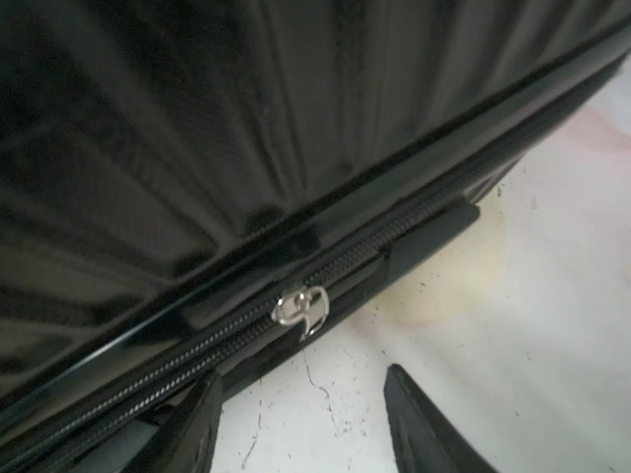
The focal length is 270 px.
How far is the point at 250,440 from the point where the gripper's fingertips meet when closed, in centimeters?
11.1

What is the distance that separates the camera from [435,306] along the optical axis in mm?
192

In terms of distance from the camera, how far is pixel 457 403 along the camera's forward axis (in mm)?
169

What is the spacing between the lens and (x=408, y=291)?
0.20m

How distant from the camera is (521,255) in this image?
20.0 centimetres

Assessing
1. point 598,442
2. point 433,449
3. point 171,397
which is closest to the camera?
point 433,449

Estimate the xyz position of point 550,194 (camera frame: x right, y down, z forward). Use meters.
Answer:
(0.181, -0.031, 0.216)

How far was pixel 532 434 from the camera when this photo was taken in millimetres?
161

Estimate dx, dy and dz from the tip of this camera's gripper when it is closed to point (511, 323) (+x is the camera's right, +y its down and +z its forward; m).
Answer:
(0.134, 0.004, 0.088)

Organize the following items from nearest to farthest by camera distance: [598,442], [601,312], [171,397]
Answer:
1. [171,397]
2. [598,442]
3. [601,312]

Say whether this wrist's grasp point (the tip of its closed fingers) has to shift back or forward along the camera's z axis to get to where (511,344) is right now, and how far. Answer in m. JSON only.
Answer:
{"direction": "forward", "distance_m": 0.084}

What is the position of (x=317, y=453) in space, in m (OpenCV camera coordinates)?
(0.000, 0.124, 0.165)

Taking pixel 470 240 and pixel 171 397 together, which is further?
pixel 470 240

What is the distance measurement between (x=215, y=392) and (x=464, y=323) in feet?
0.54

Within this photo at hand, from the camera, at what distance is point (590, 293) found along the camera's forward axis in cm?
18.7

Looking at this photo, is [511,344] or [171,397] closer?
[171,397]

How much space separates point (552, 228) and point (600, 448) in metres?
0.12

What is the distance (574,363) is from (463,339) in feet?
0.20

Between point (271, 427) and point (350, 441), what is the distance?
1.98 inches

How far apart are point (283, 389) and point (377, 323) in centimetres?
7.7

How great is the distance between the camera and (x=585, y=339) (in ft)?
0.58

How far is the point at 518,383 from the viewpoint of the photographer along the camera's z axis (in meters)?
0.17

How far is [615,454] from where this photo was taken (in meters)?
0.15

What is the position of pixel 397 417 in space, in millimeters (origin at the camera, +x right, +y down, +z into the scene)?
(26, 55, 89)

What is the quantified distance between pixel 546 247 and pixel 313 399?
0.19 metres

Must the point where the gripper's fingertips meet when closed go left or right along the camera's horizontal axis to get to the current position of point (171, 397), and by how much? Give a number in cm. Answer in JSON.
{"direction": "left", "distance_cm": 5.0}

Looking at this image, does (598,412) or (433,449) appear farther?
(598,412)
